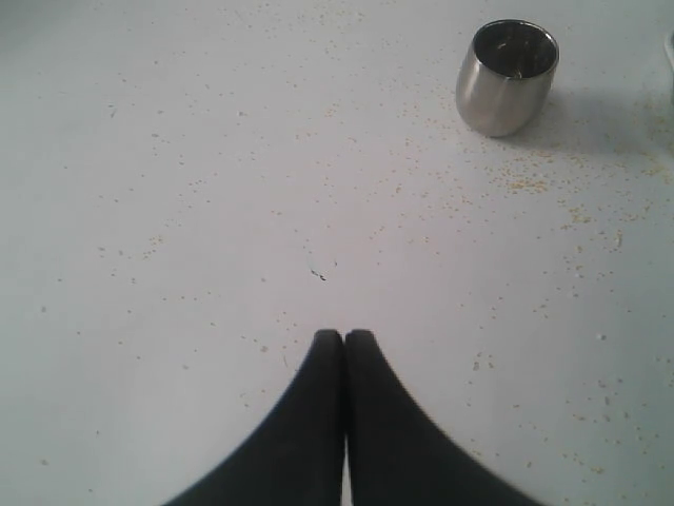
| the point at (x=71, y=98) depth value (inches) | 19.6 |
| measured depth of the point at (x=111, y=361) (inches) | 14.6 |
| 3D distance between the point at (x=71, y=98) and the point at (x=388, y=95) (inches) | 11.9 |
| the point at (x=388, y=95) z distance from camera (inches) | 19.2 |
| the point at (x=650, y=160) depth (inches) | 17.4 |
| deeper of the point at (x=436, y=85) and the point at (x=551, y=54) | point at (x=436, y=85) |
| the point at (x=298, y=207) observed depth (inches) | 17.0 |
